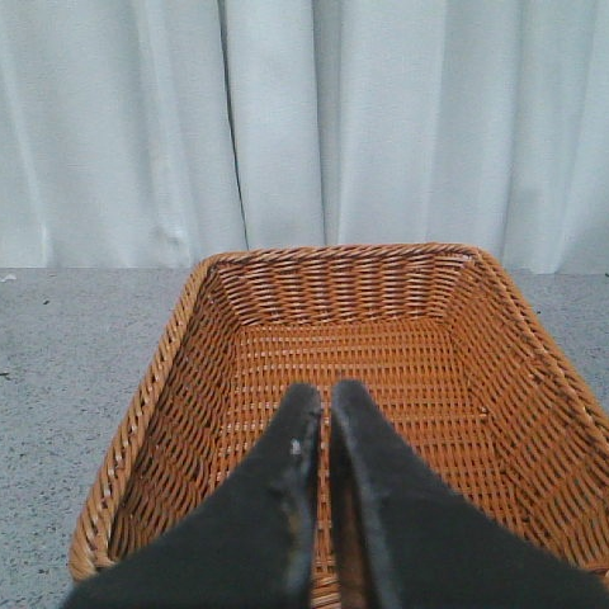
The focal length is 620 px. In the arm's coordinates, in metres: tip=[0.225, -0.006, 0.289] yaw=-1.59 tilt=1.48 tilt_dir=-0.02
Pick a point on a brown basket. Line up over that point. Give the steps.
Brown basket: pixel (426, 322)
Where the gripper would land: below the picture
Gap right in the picture ≈ 0.094 m
Gap up in the picture ≈ 0.357 m
Picture right, in the arm's axes = (cos(yaw), sin(yaw)) = (cos(-1.59), sin(-1.59)) = (-0.019, -1.000)
Picture up, in the arm's axes = (-sin(yaw), cos(yaw)) = (1.000, -0.019)
Move = gap right × picture right + gap up × picture up = 0.094 × (-0.019, -1.000) + 0.357 × (1.000, -0.019) = (0.355, -0.101) m
New position = tip + move = (0.225, -0.006) + (0.355, -0.101) = (0.580, -0.107) m
Distance to move = √(0.355² + (-0.101)²) = 0.369 m
Already lined up (within 0.02 m)? 0.369 ≥ 0.02, so no
